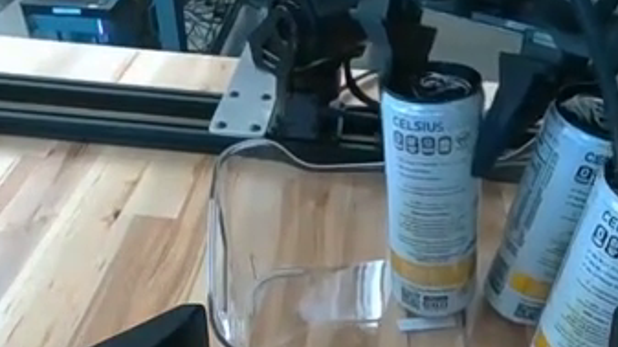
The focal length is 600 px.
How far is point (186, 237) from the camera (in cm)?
44.4
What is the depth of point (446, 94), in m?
0.30
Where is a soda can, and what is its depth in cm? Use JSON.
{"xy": [435, 100], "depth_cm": 29.8}
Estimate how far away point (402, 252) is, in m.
0.36
